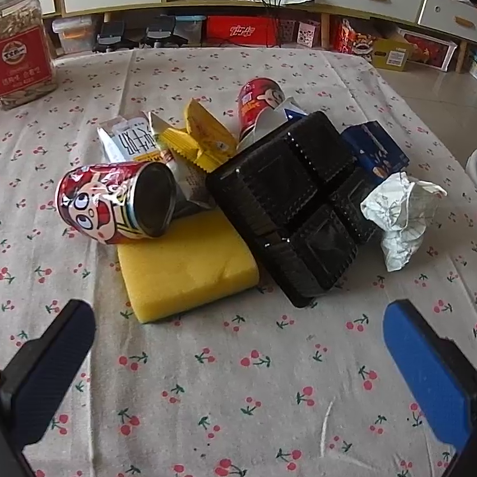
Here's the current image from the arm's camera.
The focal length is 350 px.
- distance the blue carton at pixel (375, 148) to the red can at pixel (115, 202) (centimeters): 22
- distance the black plastic tray at pixel (297, 202) to the yellow sponge at pixel (185, 272) (centimeters): 9
- distance the crumpled paper at pixel (401, 212) to the cherry-print tablecloth at pixel (195, 414) (centimeters): 18
- further back: the blue carton at pixel (375, 148) or the red can at pixel (115, 202): blue carton
- nearest pick (the yellow sponge at pixel (185, 272), the cherry-print tablecloth at pixel (195, 414)): cherry-print tablecloth
- grip width for the red can at pixel (115, 202) (centimeters): 5
- the black plastic tray at pixel (297, 202) distance from viewpoint (centimeters): 22
